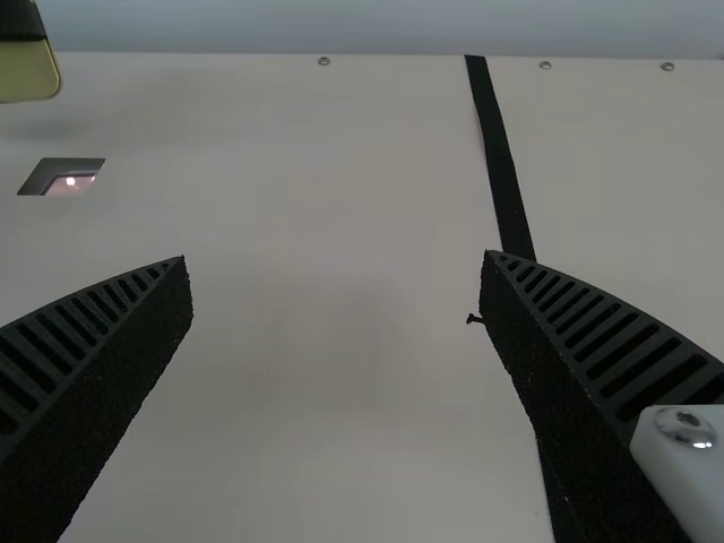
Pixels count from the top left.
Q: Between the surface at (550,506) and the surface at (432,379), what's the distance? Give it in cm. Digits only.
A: 9.5
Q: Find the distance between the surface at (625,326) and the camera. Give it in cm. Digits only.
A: 8.3
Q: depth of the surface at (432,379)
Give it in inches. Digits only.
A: 11.3
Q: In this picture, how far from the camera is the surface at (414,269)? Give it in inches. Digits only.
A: 13.4
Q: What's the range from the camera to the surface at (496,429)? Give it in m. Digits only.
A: 0.268
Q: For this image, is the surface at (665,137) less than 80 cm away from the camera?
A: Yes.
